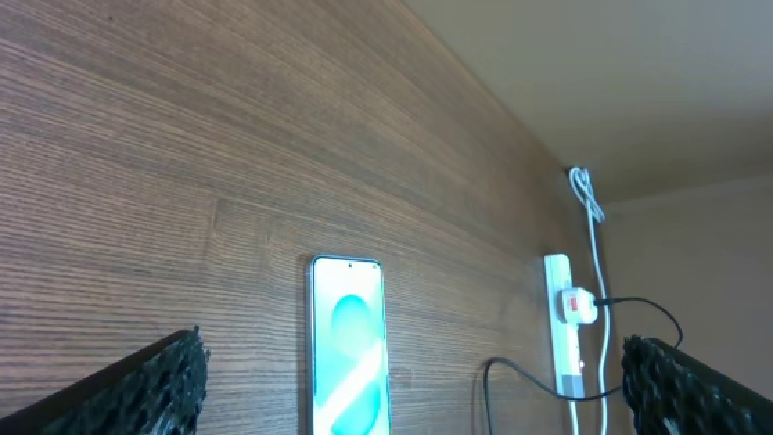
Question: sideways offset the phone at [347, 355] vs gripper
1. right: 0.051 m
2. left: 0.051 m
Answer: 2

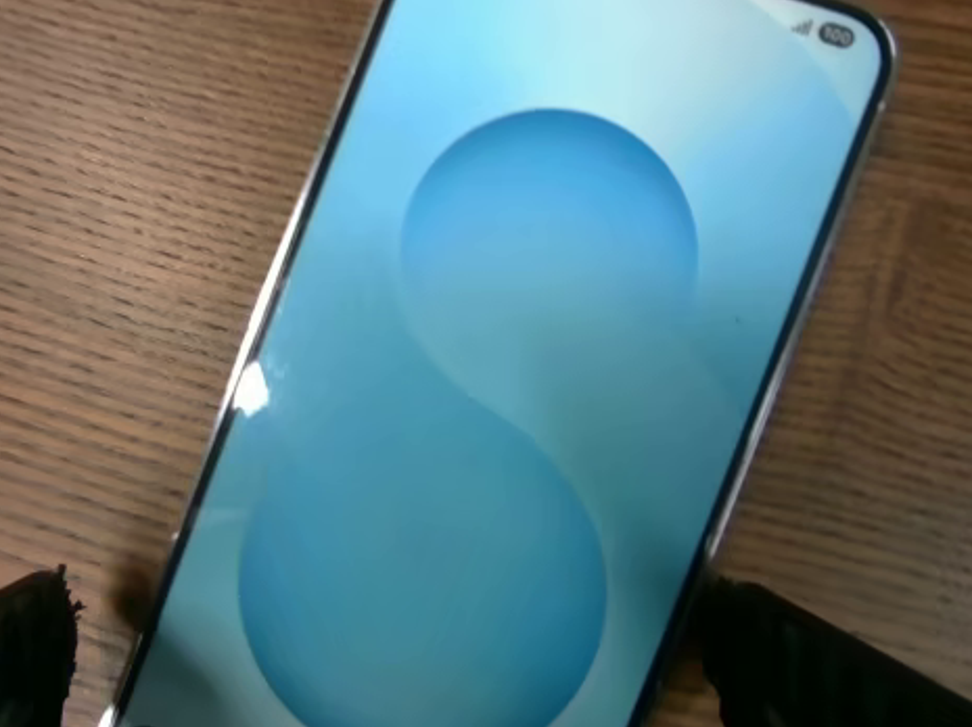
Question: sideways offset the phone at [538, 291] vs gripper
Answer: right: 0.020 m

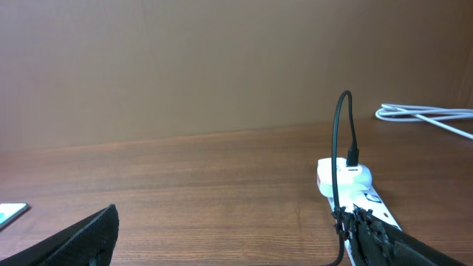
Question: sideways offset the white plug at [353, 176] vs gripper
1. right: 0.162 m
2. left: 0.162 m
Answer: 1

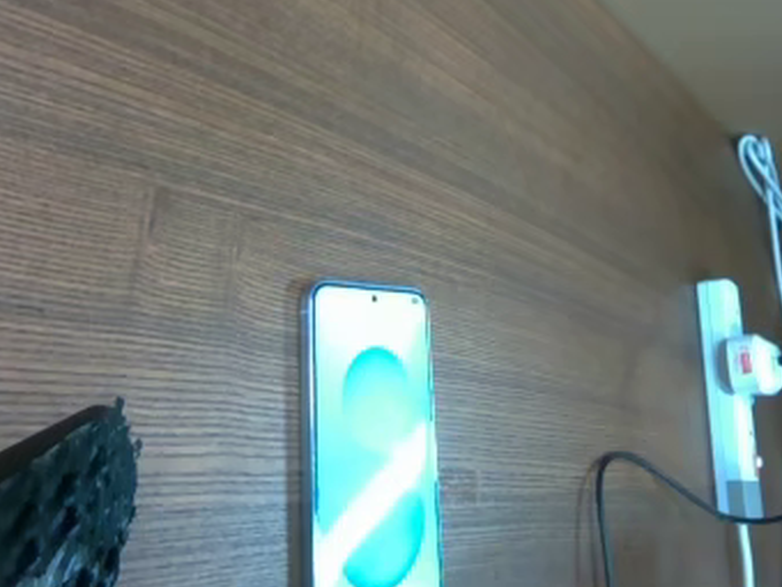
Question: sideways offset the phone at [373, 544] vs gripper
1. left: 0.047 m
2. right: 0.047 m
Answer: 1

